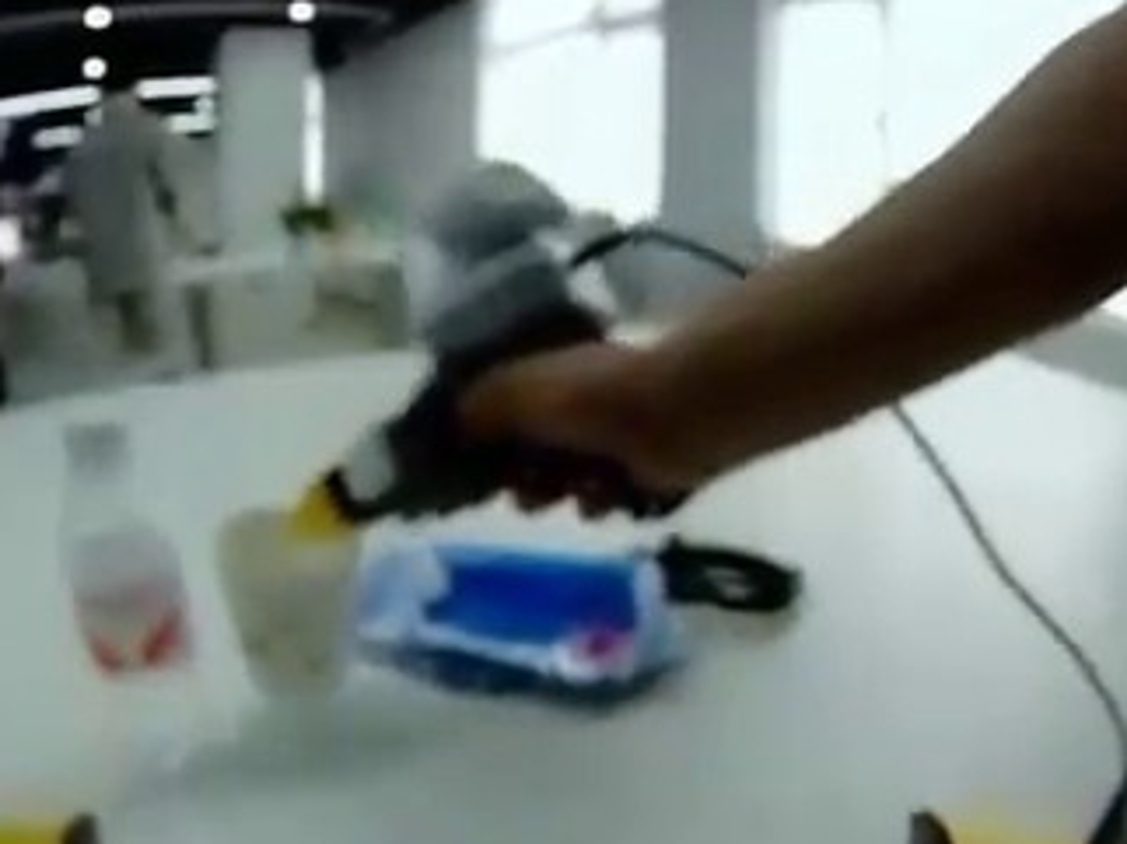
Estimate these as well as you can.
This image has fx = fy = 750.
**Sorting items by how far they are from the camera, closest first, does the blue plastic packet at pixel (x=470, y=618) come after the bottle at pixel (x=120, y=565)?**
yes

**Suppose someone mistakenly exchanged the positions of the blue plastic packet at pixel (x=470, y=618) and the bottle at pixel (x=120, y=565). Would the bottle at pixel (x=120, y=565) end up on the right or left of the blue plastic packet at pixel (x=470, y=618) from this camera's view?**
right

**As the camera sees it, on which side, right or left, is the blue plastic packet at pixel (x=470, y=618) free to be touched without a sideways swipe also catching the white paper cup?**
right

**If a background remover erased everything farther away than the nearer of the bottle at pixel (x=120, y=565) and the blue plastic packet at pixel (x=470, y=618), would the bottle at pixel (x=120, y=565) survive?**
yes

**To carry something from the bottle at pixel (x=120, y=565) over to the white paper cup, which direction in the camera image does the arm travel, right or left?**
right

